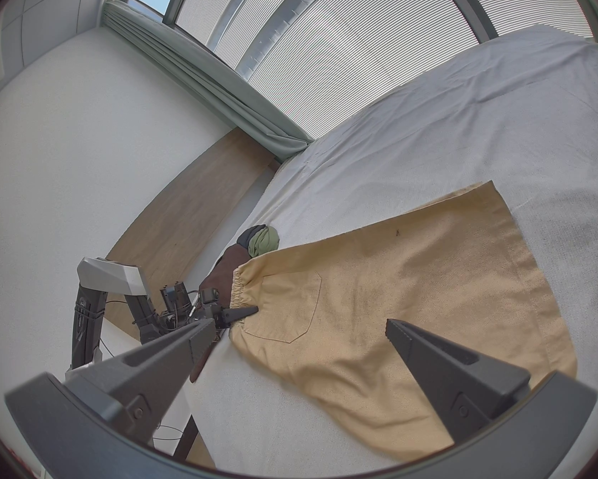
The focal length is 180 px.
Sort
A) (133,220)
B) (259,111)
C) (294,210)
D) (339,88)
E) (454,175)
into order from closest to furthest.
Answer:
(454,175), (294,210), (133,220), (339,88), (259,111)

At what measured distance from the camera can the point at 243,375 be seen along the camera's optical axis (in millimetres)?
288

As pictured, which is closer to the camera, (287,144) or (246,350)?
(246,350)

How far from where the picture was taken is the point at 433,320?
0.148m

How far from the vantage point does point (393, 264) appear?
0.682 feet

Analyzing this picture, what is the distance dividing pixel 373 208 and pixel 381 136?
12.33 inches

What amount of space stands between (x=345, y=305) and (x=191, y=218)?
99.5 cm

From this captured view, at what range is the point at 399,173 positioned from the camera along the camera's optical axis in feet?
1.039

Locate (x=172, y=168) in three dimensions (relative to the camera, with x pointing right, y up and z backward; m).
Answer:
(-0.767, 0.422, -0.936)

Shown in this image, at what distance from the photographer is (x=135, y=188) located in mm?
785

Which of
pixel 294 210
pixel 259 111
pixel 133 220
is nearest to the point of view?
pixel 294 210

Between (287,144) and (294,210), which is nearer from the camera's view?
(294,210)

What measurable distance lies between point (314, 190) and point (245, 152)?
0.939m

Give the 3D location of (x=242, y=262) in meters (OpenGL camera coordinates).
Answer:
(-0.173, -0.072, -0.557)

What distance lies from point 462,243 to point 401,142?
32.9 centimetres

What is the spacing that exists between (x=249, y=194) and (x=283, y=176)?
0.988ft

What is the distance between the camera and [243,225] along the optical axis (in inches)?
37.67

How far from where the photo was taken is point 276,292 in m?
0.337

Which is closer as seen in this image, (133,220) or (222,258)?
(222,258)

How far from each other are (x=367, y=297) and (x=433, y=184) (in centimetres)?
20.4

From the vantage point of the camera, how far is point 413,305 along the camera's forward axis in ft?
0.546

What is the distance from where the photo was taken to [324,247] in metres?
0.296

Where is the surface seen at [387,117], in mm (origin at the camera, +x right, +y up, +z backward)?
(315, 428, -537)
